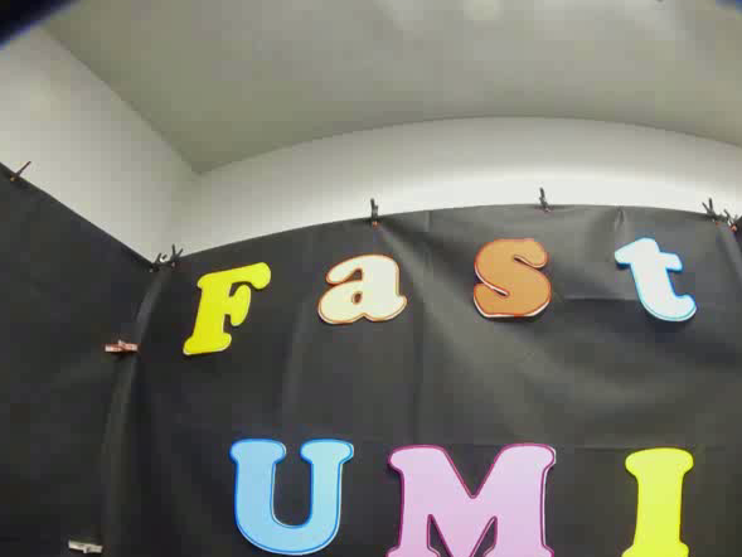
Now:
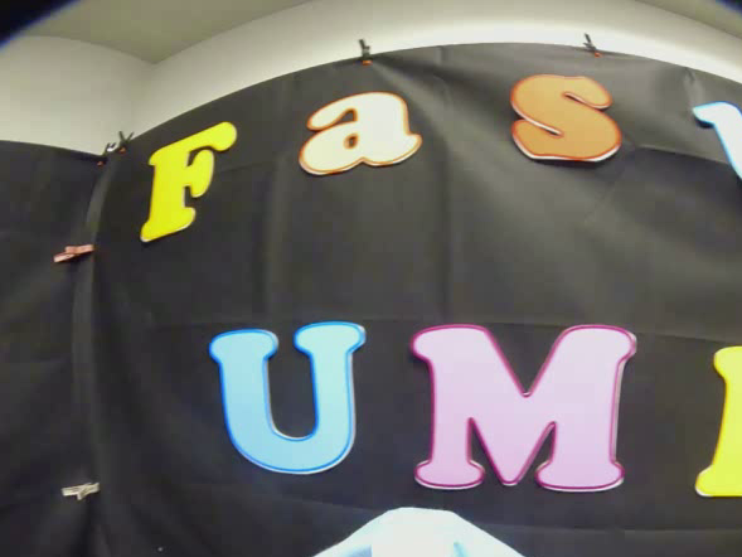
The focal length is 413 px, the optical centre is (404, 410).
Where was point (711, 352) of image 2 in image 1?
[622, 457]
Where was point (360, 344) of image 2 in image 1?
[350, 458]
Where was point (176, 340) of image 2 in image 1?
[202, 440]
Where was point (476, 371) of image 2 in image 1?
[435, 480]
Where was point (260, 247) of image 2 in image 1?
[280, 375]
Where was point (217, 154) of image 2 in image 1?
[254, 290]
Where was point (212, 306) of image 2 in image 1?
[236, 416]
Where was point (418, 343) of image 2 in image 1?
[393, 458]
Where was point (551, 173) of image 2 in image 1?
[497, 326]
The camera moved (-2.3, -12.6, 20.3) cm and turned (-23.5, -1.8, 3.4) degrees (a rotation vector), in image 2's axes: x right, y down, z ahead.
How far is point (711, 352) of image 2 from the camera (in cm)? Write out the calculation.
Same point in image 1: (622, 457)
Lens distortion: too large to triangulate
Estimated depth ≈ 53.8 cm
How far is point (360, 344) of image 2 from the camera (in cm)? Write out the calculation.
Same point in image 1: (350, 458)
Lens distortion: too large to triangulate
Estimated depth ≈ 70.3 cm
